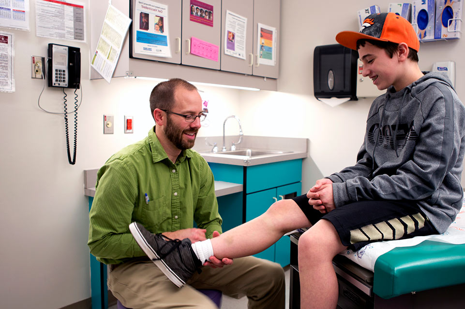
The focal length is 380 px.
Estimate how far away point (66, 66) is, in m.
2.037
